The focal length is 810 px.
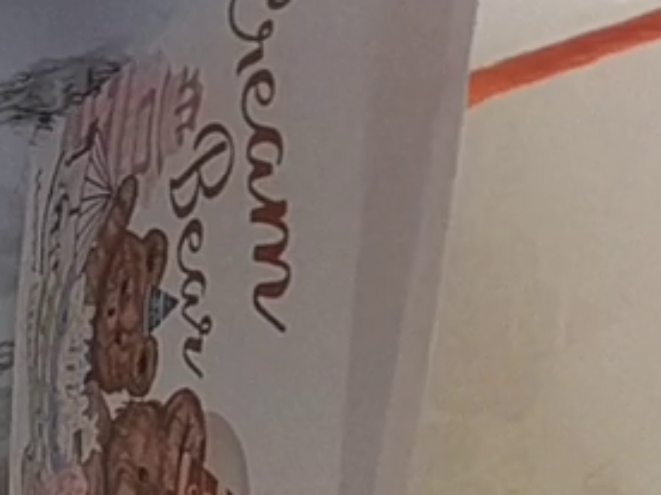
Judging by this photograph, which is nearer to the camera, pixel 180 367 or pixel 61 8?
pixel 180 367

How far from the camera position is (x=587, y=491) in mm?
209

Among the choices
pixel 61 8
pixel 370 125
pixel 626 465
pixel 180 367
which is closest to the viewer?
pixel 370 125

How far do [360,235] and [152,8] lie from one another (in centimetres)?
35.9

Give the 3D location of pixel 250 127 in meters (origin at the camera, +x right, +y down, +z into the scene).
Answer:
(-0.013, -0.020, 0.132)

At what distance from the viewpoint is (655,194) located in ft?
0.704

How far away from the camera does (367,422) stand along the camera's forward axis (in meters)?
0.093

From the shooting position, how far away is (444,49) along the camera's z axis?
94 mm

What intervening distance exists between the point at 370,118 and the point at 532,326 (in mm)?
124

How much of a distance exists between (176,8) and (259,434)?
355 millimetres

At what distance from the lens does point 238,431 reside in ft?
0.396

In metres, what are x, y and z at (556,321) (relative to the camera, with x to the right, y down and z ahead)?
(0.061, 0.021, 0.213)

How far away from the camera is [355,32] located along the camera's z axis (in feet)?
0.373

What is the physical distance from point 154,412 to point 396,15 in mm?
86

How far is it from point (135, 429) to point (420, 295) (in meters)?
0.087

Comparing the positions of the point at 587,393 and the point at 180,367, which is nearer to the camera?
the point at 180,367

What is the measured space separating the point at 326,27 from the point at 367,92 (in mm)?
19

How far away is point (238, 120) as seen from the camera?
136 millimetres

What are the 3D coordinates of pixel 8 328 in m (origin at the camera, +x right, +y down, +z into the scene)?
(-0.148, 0.039, 0.353)

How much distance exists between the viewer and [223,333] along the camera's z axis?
12.9cm

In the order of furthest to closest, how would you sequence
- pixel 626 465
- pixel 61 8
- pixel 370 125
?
pixel 61 8 → pixel 626 465 → pixel 370 125

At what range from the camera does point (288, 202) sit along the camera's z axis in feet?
0.390
